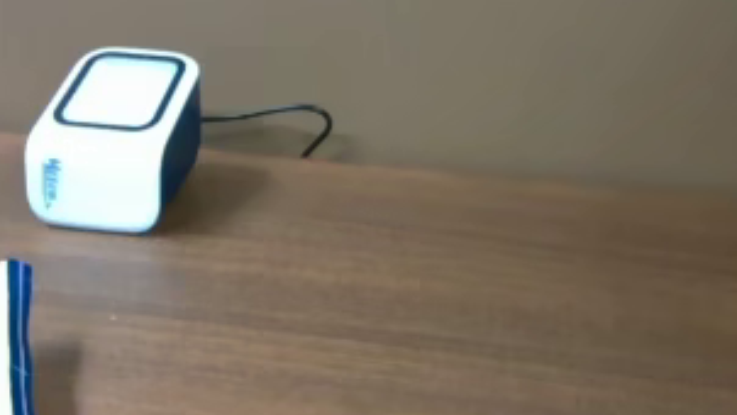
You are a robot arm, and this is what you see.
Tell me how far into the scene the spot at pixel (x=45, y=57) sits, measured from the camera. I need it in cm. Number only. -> 64.7
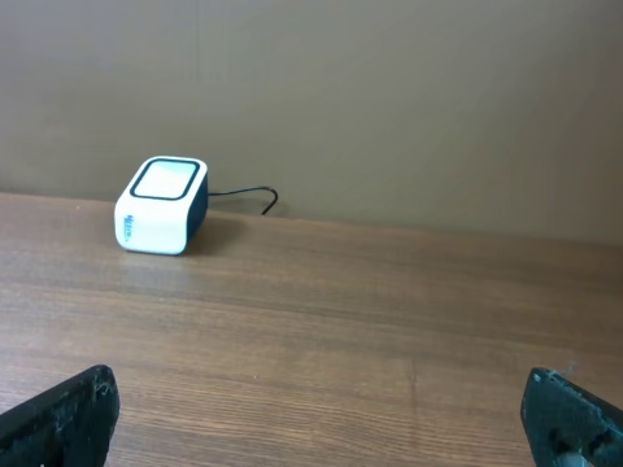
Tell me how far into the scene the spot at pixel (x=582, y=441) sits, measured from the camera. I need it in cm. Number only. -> 7.3
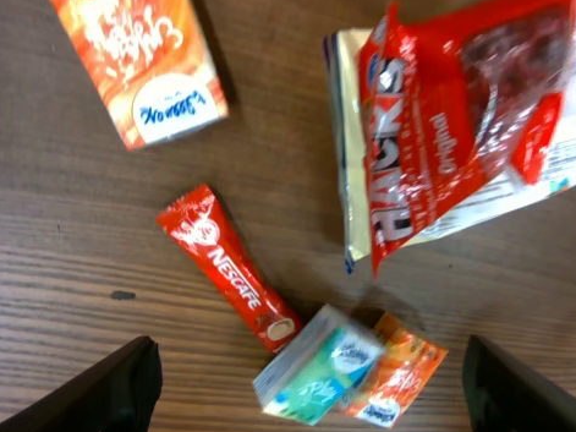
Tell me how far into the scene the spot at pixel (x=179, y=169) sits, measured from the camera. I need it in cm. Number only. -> 22.0
